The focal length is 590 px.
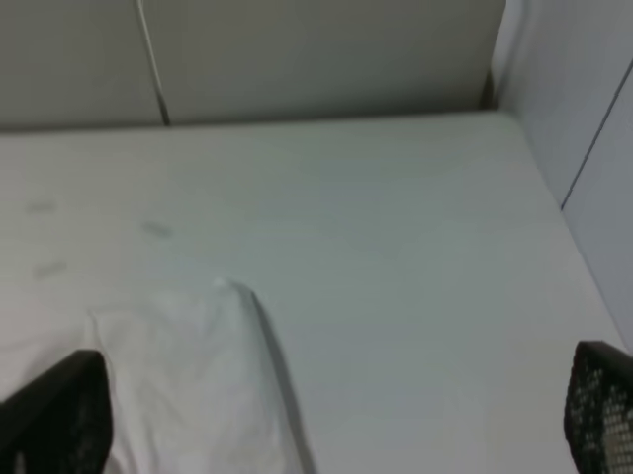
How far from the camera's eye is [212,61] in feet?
2.142

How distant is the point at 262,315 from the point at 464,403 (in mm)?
178

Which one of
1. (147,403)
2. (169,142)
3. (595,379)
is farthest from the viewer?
(169,142)

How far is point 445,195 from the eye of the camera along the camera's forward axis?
1.985 ft

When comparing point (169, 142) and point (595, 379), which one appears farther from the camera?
point (169, 142)

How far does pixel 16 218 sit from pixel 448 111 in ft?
1.659

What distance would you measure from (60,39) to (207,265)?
0.938 ft

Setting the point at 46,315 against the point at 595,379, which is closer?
the point at 595,379

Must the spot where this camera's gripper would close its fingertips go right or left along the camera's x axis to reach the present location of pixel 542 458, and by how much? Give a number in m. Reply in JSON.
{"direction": "right", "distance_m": 0.159}

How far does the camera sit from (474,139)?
660 millimetres

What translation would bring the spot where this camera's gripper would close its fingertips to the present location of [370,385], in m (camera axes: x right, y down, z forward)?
(0.039, 0.083, 0.349)

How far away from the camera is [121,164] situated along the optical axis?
2.052ft

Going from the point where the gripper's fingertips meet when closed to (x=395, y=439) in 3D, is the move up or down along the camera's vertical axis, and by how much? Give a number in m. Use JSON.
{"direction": "down", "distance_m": 0.116}

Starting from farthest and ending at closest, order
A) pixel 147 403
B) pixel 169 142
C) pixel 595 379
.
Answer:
pixel 169 142 > pixel 147 403 > pixel 595 379

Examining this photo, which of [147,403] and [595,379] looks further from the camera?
[147,403]

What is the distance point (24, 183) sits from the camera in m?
0.605

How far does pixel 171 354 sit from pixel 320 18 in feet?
1.234

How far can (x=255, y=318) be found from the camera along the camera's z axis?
19.94 inches

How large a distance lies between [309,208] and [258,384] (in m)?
0.194

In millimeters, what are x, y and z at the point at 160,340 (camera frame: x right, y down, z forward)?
(-126, 81, 490)

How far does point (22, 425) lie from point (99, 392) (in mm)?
26

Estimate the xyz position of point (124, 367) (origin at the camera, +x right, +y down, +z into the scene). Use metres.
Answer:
(-0.150, 0.100, 0.473)

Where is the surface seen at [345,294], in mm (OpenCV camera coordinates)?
(28, 48, 524)

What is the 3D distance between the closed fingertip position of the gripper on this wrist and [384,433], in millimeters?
347

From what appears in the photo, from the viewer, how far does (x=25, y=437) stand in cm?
8.7

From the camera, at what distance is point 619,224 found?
19.37 inches

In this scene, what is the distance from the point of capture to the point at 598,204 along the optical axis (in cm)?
52.2
